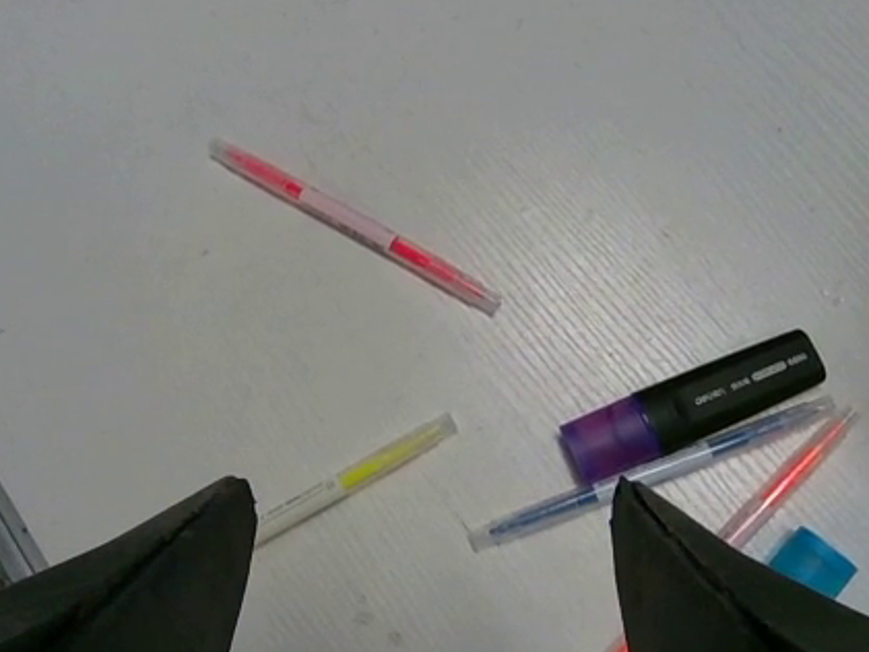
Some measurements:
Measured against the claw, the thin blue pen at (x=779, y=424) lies right.
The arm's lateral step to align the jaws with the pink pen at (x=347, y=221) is 4.7 centimetres to the left.
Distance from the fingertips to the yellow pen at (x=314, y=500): 19.6 centimetres.
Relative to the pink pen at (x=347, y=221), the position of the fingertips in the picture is lower.
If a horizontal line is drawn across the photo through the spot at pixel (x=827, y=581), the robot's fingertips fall above it.
